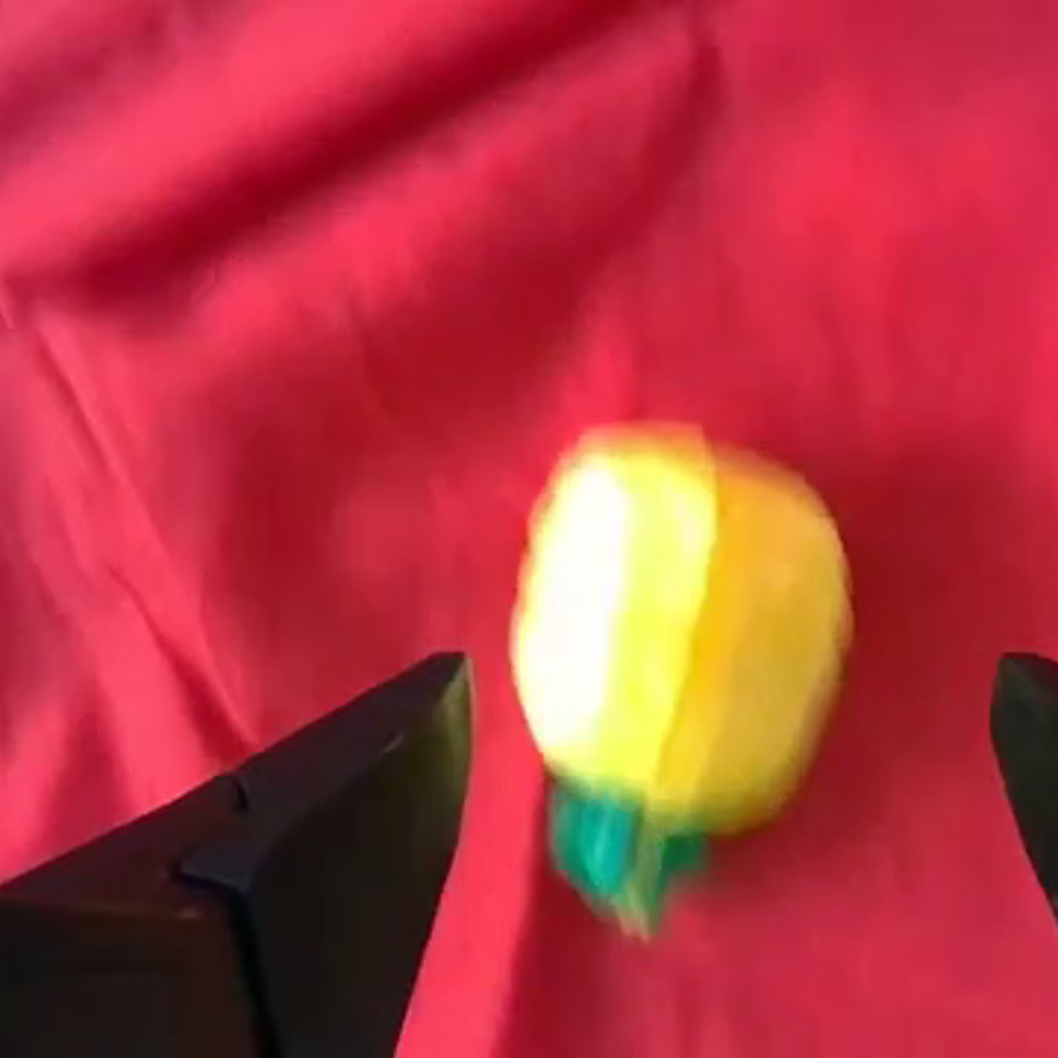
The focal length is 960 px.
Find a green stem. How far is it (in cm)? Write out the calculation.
Pixel: (612, 844)
Endpoints: (550, 826), (675, 885)
Size in pixels = sqrt((675 - 550)^2 + (885 - 826)^2) = 138 px
Real size: about 2.2 cm
Depth = focal length * real size / size in pixels = 960 * 2.2 / 138 = 15.3 cm
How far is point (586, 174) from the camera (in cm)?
15.7
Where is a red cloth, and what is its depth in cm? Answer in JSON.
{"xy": [163, 354], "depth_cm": 15.3}
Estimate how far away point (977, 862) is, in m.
0.165
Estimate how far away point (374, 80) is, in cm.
15.6
